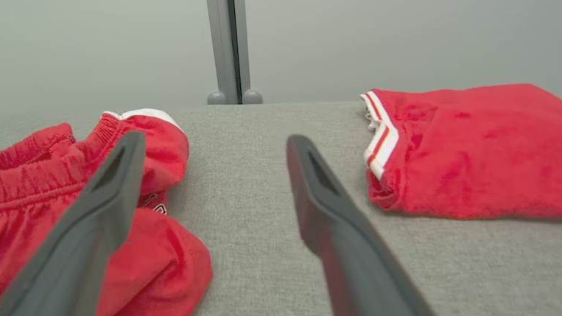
- Using depth, how far is point [201, 246] from point [228, 1]? Use a full sentence.
- As the crow flies, point [201, 246] to point [228, 1] is 51.7 centimeters.
- Depth estimate for point [415, 104], please. Use a full sentence.
- In this image, the depth of point [415, 104] is roughly 34.8 centimeters.
- Which is farther away in this picture, point [201, 246] or point [333, 144]? Use a full sentence.
- Seen from the camera, of point [201, 246] and point [333, 144] the further one is point [333, 144].
